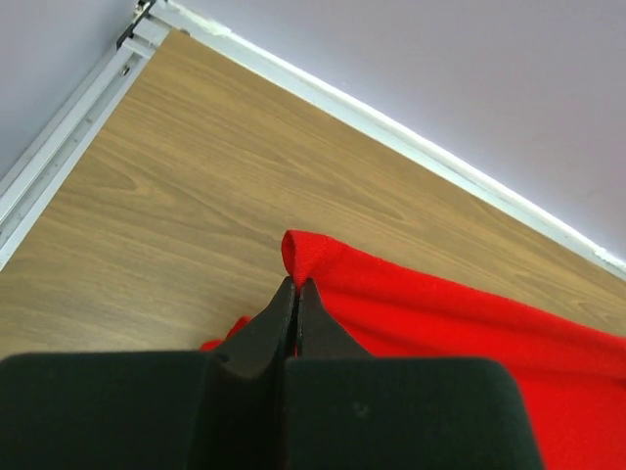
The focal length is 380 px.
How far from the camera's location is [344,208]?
1.148 ft

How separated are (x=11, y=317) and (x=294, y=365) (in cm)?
26.8

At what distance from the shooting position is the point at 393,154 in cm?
39.6

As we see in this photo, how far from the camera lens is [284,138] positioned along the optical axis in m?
0.348

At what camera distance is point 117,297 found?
0.254 metres

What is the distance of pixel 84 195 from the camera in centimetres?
26.6

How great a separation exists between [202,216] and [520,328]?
9.06 inches

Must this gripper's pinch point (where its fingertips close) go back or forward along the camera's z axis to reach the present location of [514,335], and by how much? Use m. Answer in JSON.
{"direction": "forward", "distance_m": 0.074}

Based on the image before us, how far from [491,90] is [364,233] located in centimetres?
18.0

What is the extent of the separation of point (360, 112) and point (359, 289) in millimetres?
278

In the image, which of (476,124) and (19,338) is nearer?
(19,338)

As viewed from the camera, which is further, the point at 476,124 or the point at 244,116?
the point at 476,124

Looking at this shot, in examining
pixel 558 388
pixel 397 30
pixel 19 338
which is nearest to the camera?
pixel 19 338

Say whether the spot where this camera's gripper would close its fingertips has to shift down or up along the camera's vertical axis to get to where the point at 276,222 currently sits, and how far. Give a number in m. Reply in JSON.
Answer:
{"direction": "up", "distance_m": 0.033}

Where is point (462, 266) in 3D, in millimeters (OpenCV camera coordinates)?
(147, 27, 384)

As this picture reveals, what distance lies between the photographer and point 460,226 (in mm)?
401

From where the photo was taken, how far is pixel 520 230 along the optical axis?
0.439m

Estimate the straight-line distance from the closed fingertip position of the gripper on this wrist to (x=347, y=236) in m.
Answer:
0.197

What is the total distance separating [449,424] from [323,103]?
0.390 m

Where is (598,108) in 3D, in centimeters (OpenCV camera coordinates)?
(25.3, -11.8, 33.9)

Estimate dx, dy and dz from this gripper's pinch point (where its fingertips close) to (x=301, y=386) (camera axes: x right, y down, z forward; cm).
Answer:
(0.5, -0.6, -11.7)

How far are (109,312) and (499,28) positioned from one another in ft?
1.185

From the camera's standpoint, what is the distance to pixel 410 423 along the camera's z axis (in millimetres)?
30

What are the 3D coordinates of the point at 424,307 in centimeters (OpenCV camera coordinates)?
(5.6, 3.5, 19.6)

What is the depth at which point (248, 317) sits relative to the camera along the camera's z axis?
282 millimetres

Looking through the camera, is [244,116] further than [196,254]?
Yes

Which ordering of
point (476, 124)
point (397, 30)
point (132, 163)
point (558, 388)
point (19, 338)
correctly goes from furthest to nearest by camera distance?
1. point (476, 124)
2. point (397, 30)
3. point (132, 163)
4. point (558, 388)
5. point (19, 338)
